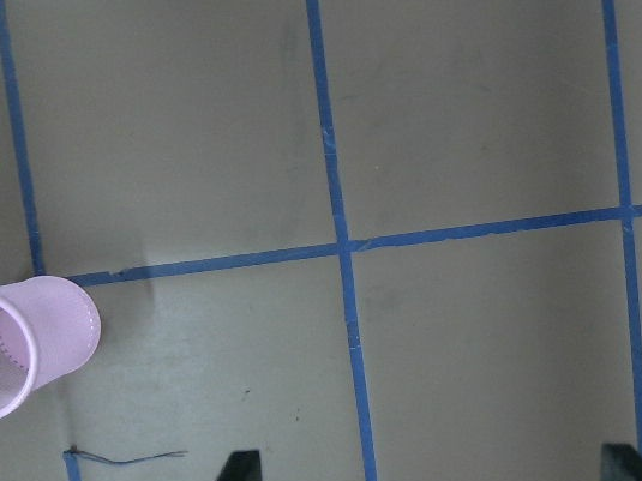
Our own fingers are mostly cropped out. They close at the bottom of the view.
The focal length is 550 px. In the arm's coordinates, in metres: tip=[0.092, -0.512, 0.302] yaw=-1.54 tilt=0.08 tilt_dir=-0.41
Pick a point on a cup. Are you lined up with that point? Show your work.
Cup: pixel (37, 342)
Spot straight below the gripper: (390, 319)
Error right in the image ~ -0.234 m
Error up in the image ~ 0.002 m
Image right, in the arm's axes = (cos(yaw), sin(yaw)) = (cos(-1.54), sin(-1.54)) = (0.031, -1.000)
Image up, in the arm's axes = (-sin(yaw), cos(yaw)) = (1.000, 0.031)
Move = error right * image right + error up * image up = -0.234 * (0.031, -1.000) + 0.002 * (1.000, 0.031) = (-0.005, 0.234) m
New position = tip + move = (0.092, -0.512) + (-0.005, 0.234) = (0.087, -0.278) m
Length of the move = sqrt((-0.005)**2 + 0.234**2) = 0.234 m
Lined up (within 0.02 m)? 0.234 >= 0.02, so no
